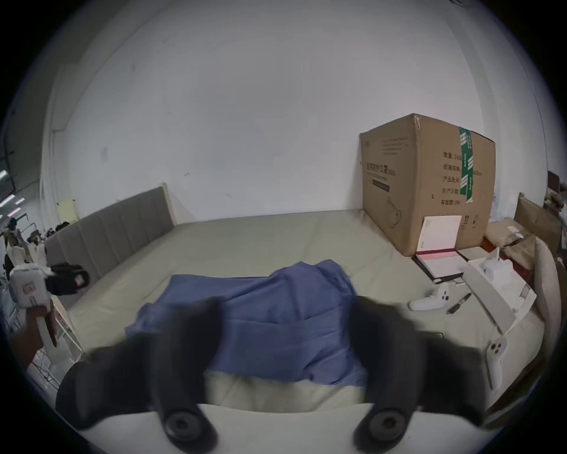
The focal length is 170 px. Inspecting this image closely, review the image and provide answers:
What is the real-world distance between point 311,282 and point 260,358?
0.805 feet

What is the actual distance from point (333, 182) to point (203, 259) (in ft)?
2.84

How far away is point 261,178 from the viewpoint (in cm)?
106.6

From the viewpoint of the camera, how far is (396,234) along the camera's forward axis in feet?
1.91

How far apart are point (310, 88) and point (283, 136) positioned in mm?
369

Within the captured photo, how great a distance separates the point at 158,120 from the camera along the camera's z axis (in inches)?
37.82

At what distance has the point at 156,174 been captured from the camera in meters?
1.16

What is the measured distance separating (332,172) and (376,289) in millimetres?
787

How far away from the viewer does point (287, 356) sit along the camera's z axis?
0.860 ft

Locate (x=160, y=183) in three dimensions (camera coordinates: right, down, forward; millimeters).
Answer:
(-1080, -388, 1182)

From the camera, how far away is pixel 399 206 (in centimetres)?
54.9

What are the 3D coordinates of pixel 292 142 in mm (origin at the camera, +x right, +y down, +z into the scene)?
(56, -525, 951)

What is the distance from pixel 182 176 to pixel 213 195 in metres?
0.32

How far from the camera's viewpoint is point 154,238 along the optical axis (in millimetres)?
1025

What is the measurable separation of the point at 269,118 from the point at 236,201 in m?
0.61

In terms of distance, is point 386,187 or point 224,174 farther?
point 224,174

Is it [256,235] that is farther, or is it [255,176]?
[255,176]

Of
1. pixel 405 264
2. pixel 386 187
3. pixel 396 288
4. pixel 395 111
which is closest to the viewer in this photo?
pixel 396 288

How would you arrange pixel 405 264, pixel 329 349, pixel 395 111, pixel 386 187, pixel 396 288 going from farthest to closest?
1. pixel 395 111
2. pixel 386 187
3. pixel 405 264
4. pixel 396 288
5. pixel 329 349

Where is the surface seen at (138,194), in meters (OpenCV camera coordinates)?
(-1.035, -0.232, 0.895)

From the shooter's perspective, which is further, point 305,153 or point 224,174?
point 224,174

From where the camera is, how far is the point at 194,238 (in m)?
0.92

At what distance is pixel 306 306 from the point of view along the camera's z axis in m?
0.38
